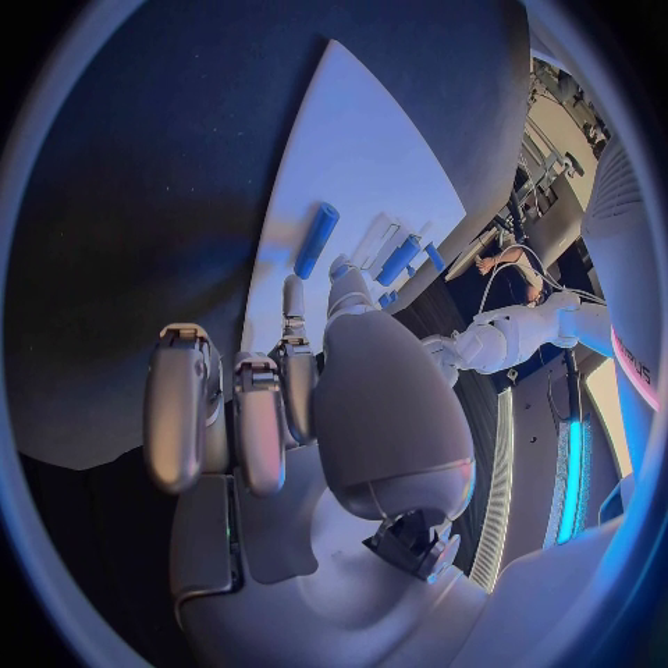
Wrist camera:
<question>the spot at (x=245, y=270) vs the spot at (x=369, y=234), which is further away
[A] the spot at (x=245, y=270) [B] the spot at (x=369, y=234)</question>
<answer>B</answer>
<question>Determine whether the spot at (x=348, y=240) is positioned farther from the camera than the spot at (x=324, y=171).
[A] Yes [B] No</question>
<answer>A</answer>
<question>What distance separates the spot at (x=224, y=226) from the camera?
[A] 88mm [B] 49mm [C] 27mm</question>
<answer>A</answer>
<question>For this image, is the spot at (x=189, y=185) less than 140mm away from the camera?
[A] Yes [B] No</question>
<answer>A</answer>
